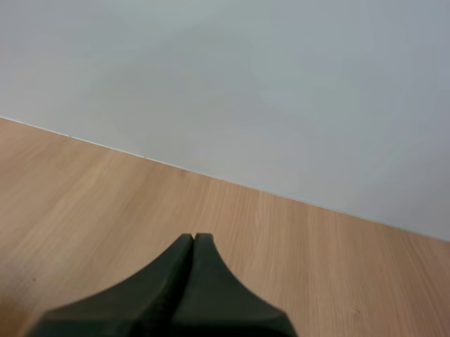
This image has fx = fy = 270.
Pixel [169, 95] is 5.1 inches above the table.
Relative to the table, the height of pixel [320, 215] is 0.0 inches.
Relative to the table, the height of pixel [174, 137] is 2.3 inches.
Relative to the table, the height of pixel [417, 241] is 0.0 inches.
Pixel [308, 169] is 2.7 inches above the table.
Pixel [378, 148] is 5.3 inches above the table.
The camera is 12.4 inches above the table.
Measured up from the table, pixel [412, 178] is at 4.0 inches.
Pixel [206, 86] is 6.1 inches above the table.
